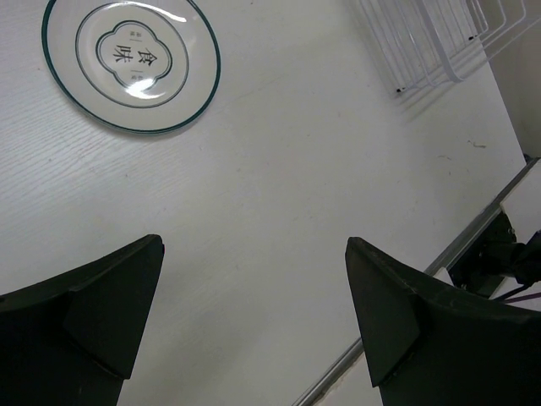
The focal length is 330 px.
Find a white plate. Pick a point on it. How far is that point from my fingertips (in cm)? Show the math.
Where the fingertips would meet: pixel (252, 243), depth ≈ 14.9 cm
White plate: pixel (138, 63), depth ≈ 36.8 cm
Ahead = object depth - fingertip depth = 36.8 - 14.9 = 21.9 cm
Right of the fingertips ≈ -13.5 cm
Down from the fingertips ≈ -17.6 cm
Straight-line distance = √(ahead² + right² + down²) = √(21.9² + (-13.5)² + (-17.6)²) = 31.2 cm
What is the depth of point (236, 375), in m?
0.410
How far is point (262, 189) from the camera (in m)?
0.432
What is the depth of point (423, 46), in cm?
57.0
